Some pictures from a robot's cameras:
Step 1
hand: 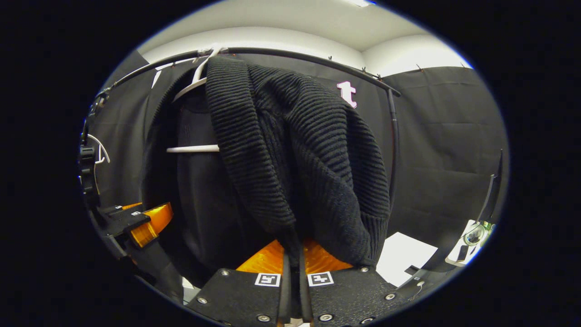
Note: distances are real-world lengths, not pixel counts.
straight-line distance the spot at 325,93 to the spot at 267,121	1.8 in.
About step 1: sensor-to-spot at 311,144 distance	3.2 in.
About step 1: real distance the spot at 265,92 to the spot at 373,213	5.1 in.
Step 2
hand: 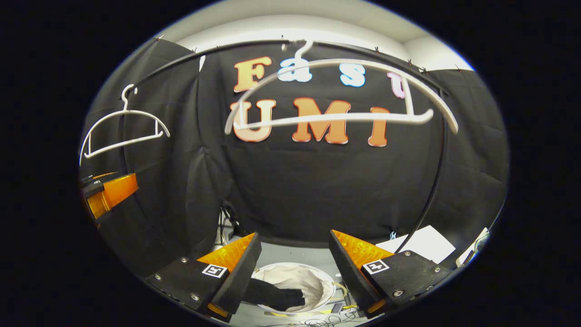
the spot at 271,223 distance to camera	45.9 in.
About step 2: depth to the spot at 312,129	36.0 in.
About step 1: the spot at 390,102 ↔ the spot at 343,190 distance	14.3 in.
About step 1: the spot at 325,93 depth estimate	3.4 in.
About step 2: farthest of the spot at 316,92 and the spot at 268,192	The spot at 268,192.
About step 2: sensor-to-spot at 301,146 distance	37.5 in.
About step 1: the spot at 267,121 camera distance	3.7 in.
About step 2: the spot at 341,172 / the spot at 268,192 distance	22.1 in.
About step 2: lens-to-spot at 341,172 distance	39.0 in.
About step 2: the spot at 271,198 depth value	42.8 in.
